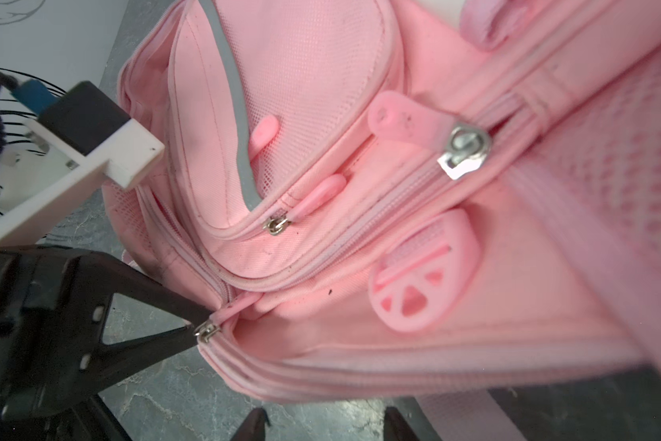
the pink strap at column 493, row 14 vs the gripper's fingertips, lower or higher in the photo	higher
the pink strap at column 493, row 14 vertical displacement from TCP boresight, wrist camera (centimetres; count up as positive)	10.4
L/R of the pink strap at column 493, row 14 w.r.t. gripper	right
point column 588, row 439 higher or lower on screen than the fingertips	lower
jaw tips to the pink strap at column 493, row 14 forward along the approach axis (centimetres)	2.5
